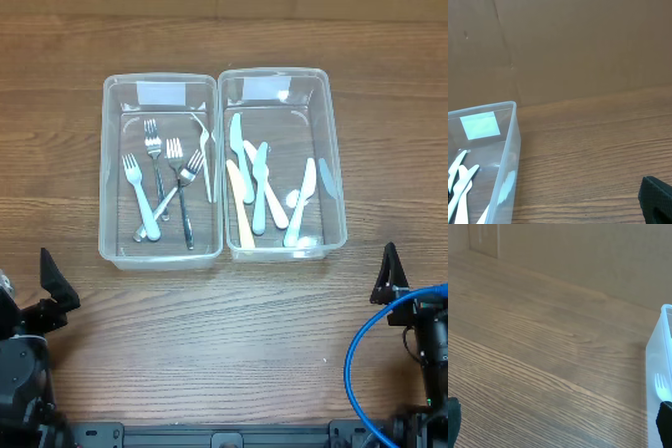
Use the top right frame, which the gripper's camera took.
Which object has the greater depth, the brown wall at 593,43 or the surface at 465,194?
the brown wall at 593,43
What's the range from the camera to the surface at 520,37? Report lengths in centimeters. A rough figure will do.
55 cm
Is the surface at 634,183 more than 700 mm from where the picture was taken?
no
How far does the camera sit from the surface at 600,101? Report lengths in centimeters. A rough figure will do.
60 cm
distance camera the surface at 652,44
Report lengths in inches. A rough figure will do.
23 in
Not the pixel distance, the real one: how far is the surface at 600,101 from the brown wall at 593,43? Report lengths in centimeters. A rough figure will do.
17 cm
